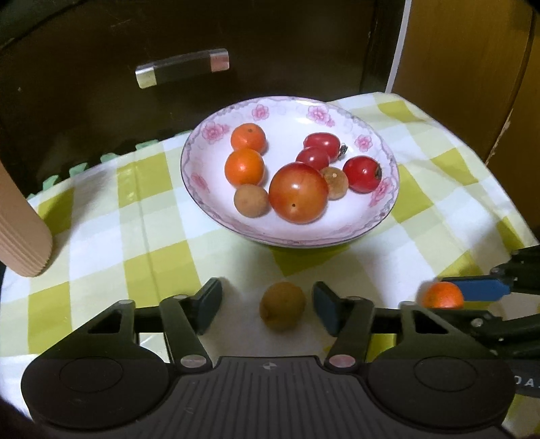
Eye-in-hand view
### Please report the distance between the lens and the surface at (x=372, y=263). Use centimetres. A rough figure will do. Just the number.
18

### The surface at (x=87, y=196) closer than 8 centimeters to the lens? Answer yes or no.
No.

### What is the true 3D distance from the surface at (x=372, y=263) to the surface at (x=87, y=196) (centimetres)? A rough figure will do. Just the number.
28

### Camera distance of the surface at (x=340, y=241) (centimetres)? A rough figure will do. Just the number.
15

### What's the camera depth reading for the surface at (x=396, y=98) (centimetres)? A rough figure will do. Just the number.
31

